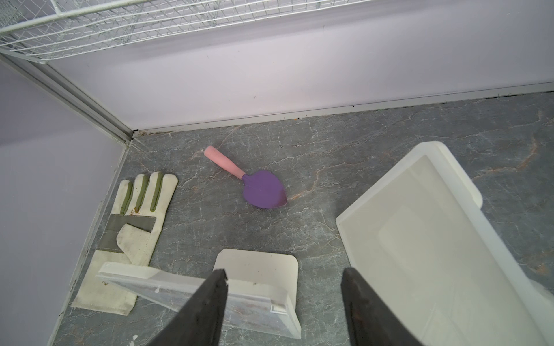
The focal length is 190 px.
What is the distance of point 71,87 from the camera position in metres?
0.443

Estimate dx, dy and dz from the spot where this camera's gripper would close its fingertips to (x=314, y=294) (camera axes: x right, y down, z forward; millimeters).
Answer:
(56, 137, 218)

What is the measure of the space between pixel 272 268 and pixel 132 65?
1.561 feet

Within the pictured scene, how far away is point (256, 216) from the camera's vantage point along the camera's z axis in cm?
38.4

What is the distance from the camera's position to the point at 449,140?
0.387 m

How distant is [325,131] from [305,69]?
0.131m

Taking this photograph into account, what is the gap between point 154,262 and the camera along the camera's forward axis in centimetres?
37.9

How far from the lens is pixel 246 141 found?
1.536ft

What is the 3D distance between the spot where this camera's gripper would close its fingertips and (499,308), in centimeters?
14.4

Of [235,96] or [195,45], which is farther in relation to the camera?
[235,96]

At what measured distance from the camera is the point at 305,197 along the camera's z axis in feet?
1.263

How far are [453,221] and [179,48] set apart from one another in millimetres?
476

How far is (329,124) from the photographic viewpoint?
0.450m

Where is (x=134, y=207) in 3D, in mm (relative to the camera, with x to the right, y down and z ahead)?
(-321, 78, 431)

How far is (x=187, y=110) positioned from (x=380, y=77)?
1.530 feet

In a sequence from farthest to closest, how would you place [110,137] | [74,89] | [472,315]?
[110,137], [74,89], [472,315]

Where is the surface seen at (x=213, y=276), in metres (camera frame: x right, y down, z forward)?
(-0.029, 0.044, 0.086)

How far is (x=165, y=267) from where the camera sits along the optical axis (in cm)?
37.1

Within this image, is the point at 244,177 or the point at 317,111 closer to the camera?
the point at 244,177

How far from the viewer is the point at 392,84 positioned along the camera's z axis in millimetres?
433

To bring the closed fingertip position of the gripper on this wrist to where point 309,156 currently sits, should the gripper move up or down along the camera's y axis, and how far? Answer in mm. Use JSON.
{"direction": "up", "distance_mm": 79}

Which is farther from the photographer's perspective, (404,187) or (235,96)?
(235,96)

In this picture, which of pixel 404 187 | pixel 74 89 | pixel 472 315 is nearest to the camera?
pixel 472 315

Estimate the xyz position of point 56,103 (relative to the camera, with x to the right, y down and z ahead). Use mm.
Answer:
(-496, -140, 432)

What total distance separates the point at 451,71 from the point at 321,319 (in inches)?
20.12

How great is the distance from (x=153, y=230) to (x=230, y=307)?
29.4cm

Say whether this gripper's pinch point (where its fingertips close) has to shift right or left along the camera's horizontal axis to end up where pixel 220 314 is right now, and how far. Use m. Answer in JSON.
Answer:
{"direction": "left", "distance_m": 0.027}
